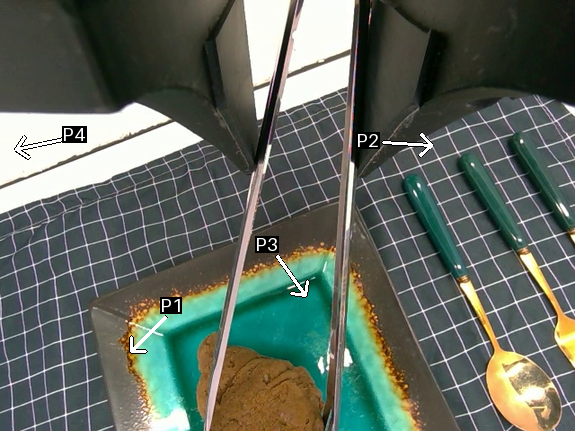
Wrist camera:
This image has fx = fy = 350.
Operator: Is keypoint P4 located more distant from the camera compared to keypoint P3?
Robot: Yes.
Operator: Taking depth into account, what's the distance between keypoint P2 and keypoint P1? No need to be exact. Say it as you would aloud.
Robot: Twenty-eight centimetres.
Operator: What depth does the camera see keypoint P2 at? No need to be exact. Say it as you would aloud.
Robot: Twenty-eight centimetres.
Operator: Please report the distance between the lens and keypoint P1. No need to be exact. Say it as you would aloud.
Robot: Twenty-five centimetres.
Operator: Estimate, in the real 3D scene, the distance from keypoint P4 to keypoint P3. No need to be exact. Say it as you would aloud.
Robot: Thirty centimetres.
